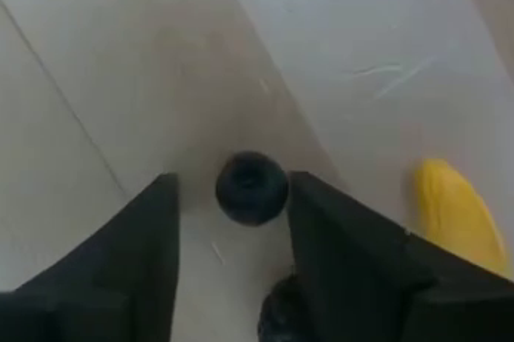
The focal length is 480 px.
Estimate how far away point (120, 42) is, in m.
0.103
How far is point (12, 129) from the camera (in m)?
0.106
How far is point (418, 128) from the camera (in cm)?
10.6
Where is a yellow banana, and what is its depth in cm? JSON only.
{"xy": [458, 218], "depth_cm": 10.2}
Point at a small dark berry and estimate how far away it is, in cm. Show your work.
Location: (252, 188)
Edges: (220, 170), (284, 208)
Apparent size = √((284 - 220)² + (208 - 170)²) = 74 px
True size ≈ 1.6 cm
Depth = focal length × true size / apparent size = 480 × 1.6 / 74 = 10.4 cm
